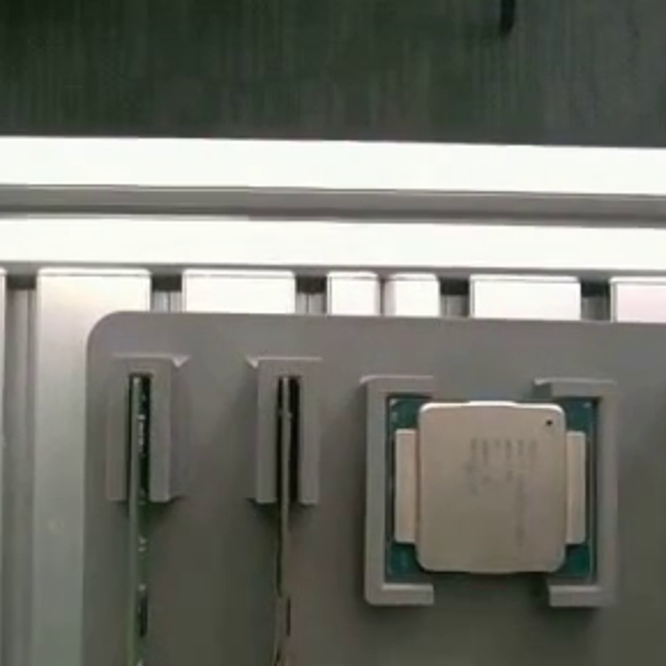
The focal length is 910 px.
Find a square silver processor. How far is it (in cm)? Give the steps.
Location: (492, 457)
Edge pixels: (492, 402), (492, 572)
Apparent span = 572 − 402 = 170 px
Actual span ≈ 4.3 cm
Distance from the camera = focal length × actual span / apparent span = 910 × 4.3 / 170 = 23.0 cm
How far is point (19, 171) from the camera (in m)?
0.25
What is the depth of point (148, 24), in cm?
109.7
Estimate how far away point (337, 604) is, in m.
0.24
